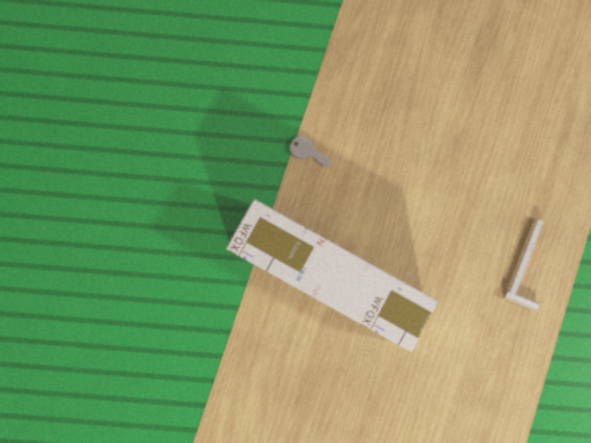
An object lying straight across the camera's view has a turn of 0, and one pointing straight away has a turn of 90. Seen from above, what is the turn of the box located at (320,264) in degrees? 29
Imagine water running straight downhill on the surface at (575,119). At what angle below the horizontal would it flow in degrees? 0
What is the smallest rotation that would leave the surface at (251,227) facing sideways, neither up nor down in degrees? 90
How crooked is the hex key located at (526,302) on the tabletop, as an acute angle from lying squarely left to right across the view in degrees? 67
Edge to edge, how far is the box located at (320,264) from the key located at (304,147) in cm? 5
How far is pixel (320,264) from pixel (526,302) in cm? 18
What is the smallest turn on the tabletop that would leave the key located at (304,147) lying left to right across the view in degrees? 32
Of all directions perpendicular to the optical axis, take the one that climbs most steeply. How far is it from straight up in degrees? 86
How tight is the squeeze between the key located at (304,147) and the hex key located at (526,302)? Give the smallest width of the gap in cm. 17
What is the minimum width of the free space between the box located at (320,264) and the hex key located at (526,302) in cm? 7
